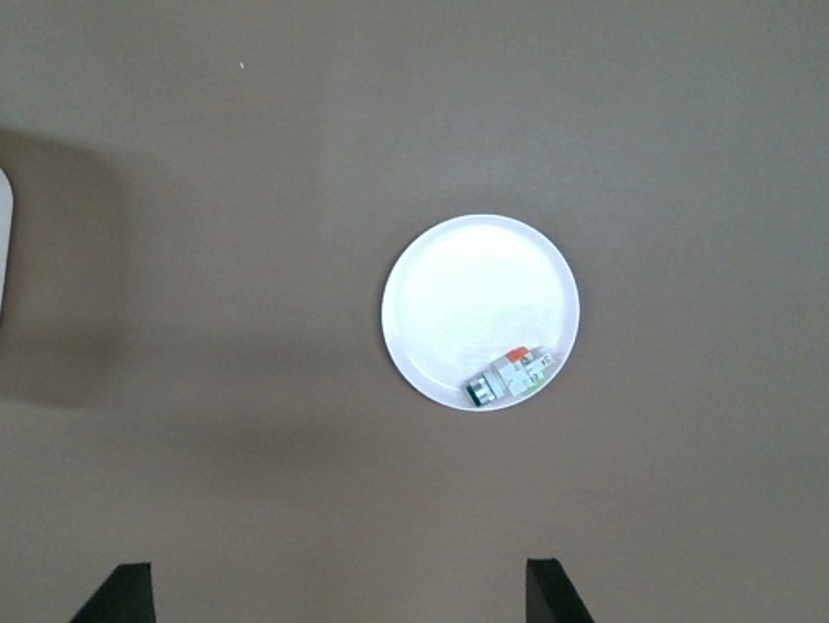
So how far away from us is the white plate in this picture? Approx. 60.2 centimeters
